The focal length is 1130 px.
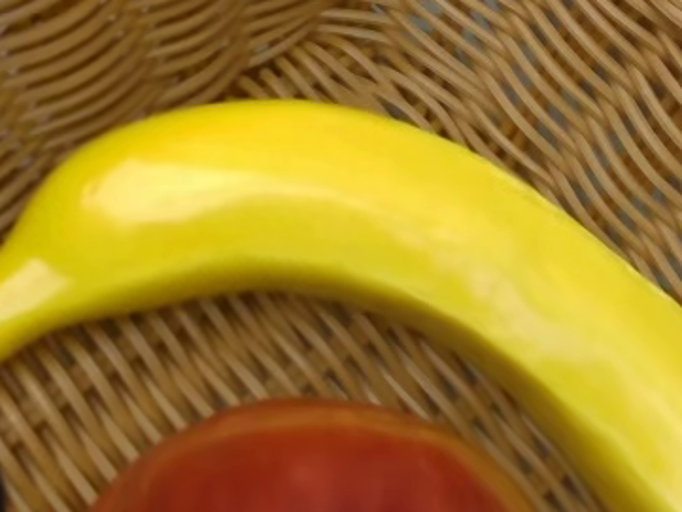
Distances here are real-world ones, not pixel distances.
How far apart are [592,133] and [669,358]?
0.172 ft

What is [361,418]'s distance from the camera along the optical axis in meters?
0.156

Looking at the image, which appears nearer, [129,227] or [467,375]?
[129,227]

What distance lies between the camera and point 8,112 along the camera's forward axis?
0.196m

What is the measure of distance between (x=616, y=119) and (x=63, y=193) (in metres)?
0.105

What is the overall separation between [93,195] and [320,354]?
0.189 feet

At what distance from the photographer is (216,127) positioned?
195mm

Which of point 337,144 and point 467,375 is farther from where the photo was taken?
point 467,375

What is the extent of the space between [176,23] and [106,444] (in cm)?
7.7

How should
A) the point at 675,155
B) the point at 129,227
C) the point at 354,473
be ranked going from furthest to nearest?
the point at 675,155 → the point at 129,227 → the point at 354,473

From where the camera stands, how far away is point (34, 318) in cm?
19.6

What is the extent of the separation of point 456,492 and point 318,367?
80 mm

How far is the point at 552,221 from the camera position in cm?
20.2

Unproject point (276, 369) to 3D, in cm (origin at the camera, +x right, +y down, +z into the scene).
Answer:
(-1.2, 2.2, 22.1)

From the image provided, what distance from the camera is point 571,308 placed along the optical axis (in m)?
0.195

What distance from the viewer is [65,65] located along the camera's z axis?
0.197m

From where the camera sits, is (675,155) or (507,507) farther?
(675,155)

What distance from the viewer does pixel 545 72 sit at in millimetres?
228

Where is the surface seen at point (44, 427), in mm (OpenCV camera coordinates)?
(-53, 31, 211)

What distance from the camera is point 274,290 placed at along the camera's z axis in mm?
226

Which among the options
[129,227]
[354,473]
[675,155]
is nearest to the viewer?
[354,473]

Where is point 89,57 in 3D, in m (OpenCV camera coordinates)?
(-0.043, -0.034, 0.199)

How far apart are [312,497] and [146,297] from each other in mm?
69
